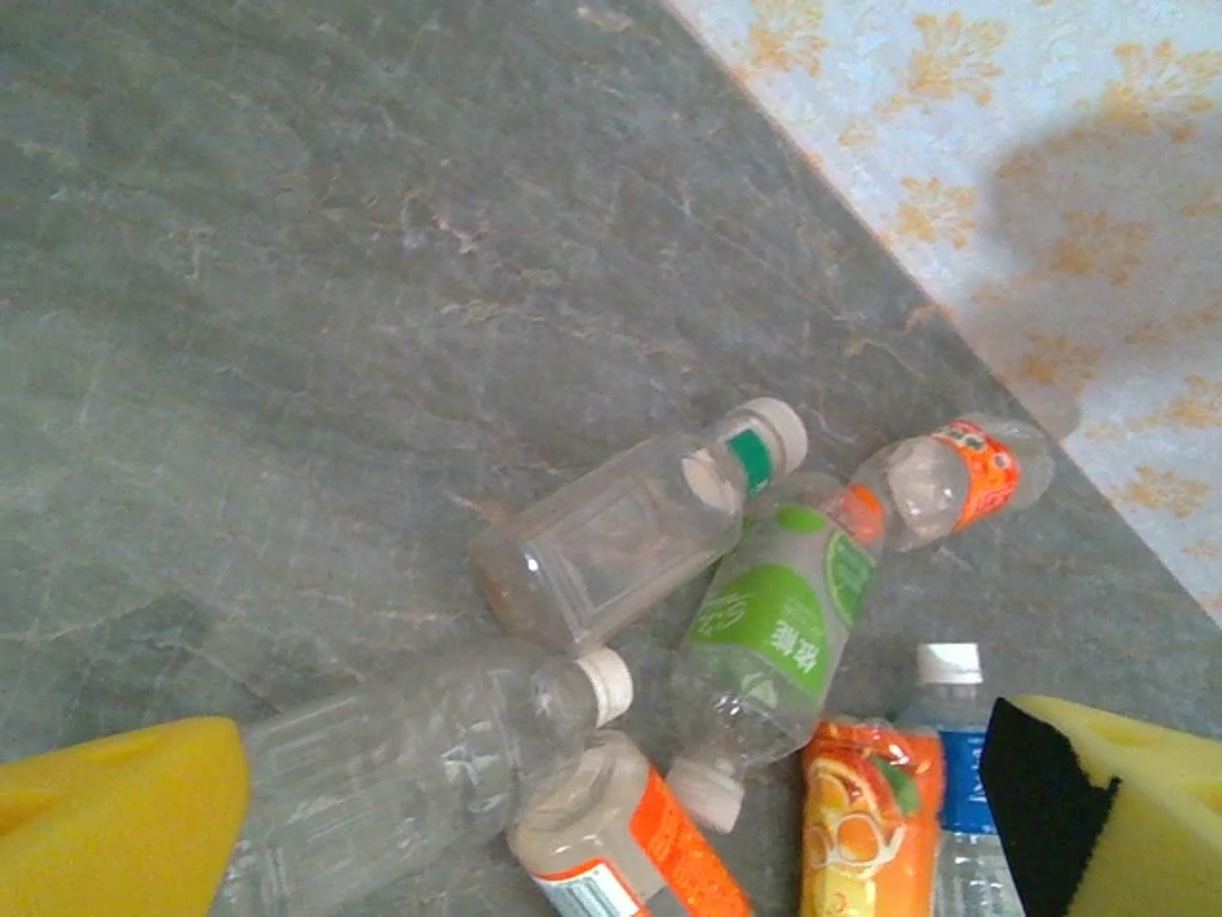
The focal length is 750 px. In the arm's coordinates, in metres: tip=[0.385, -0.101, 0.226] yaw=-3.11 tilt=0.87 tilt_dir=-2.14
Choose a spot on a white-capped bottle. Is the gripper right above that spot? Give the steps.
White-capped bottle: pixel (411, 755)
Where the gripper would land: (293, 675)
Offset right in the picture ≈ 0.024 m
Offset up in the picture ≈ -0.022 m
Picture right, in the arm's axes = (cos(yaw), sin(yaw)) = (cos(-3.11), sin(-3.11)) = (-1.000, -0.032)
Picture up, in the arm's axes = (-sin(yaw), cos(yaw)) = (0.032, -1.000)
Move = offset right × picture right + offset up × picture up = 0.024 × (-1.000, -0.032) + (-0.022) × (0.032, -1.000) = (-0.025, 0.021) m
Target = tip + move = (0.385, -0.101) + (-0.025, 0.021) = (0.360, -0.080) m
Length of the move = √((-0.025)² + 0.021²) = 0.033 m
Lined up (within 0.02 m)? 0.033 ≥ 0.02, so no
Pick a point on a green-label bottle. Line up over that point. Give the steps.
Green-label bottle: pixel (774, 621)
Where the gripper would land: (293, 675)
Offset right in the picture ≈ 0.179 m
Offset up in the picture ≈ 0.018 m
Picture right, in the arm's axes = (cos(yaw), sin(yaw)) = (cos(-3.11), sin(-3.11)) = (-1.000, -0.032)
Picture up, in the arm's axes = (-sin(yaw), cos(yaw)) = (0.032, -1.000)
Move = offset right × picture right + offset up × picture up = 0.179 × (-1.000, -0.032) + 0.018 × (0.032, -1.000) = (-0.178, -0.024) m
Target = tip + move = (0.385, -0.101) + (-0.178, -0.024) = (0.207, -0.125) m
Length of the move = √((-0.178)² + (-0.024)²) = 0.180 m
Lined up before the move (within 0.02 m)? 0.180 ≥ 0.02, so no
